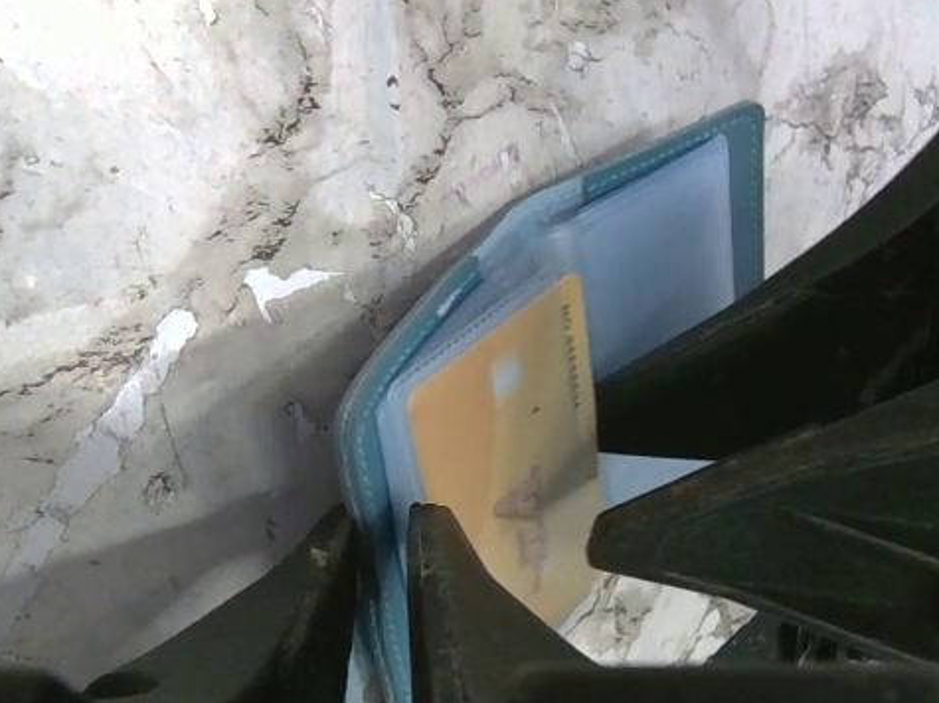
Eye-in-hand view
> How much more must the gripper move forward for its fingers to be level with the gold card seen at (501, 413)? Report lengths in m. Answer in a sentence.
The gold card seen at (501, 413) lies ahead of the gripper tips, along the gripper axis, by 0.027 m.
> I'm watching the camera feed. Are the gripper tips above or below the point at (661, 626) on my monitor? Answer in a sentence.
In the shot, the gripper tips are above the point at (661, 626).
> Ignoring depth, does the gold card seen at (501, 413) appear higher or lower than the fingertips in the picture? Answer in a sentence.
The gold card seen at (501, 413) is higher in the picture.
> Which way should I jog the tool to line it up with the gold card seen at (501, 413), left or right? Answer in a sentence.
Compared with the jaws, the gold card seen at (501, 413) is off to the right.
